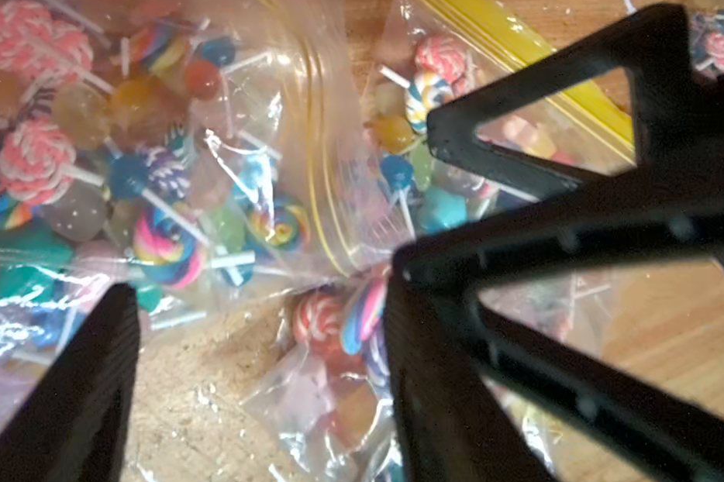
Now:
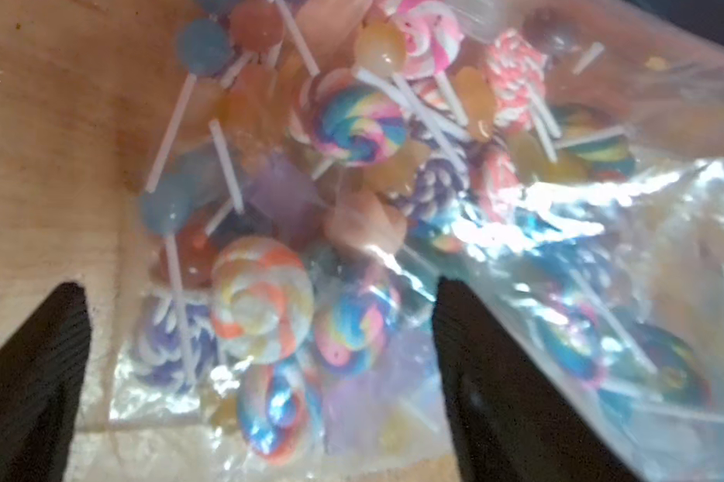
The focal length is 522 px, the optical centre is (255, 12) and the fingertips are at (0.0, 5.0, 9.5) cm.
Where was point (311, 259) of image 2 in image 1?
out of view
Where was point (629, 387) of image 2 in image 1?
[248, 256]
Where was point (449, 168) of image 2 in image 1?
out of view
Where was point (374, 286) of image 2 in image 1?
out of view
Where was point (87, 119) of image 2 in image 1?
out of view
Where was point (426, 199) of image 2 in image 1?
out of view
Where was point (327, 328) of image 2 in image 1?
out of view
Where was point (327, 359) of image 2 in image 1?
out of view
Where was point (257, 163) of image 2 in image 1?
out of view
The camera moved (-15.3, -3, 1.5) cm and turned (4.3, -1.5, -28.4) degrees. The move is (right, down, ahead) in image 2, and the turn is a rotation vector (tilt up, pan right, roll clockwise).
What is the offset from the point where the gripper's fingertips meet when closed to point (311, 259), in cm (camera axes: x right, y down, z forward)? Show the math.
Same point in image 1: out of view, so can't triangulate
Depth ~ 13.5 cm
Right of the camera ~ 1.5 cm
Down from the camera ~ 6.0 cm
Offset = (right, down, depth) - fingertips = (1.5, 6.0, 13.5) - (0.0, 5.0, 9.5) = (1.5, 1.0, 4.0) cm
Would the fingertips close on that exact spot? no
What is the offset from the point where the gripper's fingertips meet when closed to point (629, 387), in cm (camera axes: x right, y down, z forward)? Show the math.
Same point in image 1: (248, 256)
Lens distortion: small
Without the rotation = (248, 256) rotated by (-4.3, 1.5, 28.4) degrees = (132, 272)
Shift in x = 132 - 629 = -497 px
Pixels from centre = 132 - 255 = -123 px
Depth = (focal length * move right - pixels from centre * move ahead) / shift = (522 * (-15.3) - (-123) * 1.5) / (-497) = (-7986.6 - (-184.5)) / (-497) = -7802.1 / (-497) = 15.7 cm
Right of the camera ~ 11.3 cm
Down from the camera ~ 10.6 cm
Offset = (right, down, depth) - fingertips = (11.3, 10.6, 15.7) - (0.0, 5.0, 9.5) = (11.3, 5.6, 6.2) cm
Would the fingertips close on that exact spot? no
